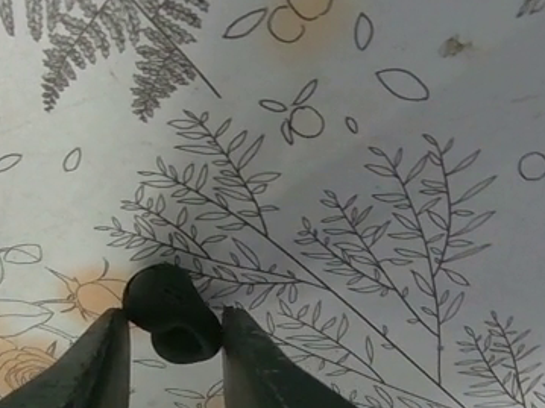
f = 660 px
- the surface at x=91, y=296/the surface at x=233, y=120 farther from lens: surface at x=91, y=296
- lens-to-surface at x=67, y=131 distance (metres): 0.131
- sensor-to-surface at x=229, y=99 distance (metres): 0.128
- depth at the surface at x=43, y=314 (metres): 0.158
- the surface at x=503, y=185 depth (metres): 0.139
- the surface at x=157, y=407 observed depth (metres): 0.175
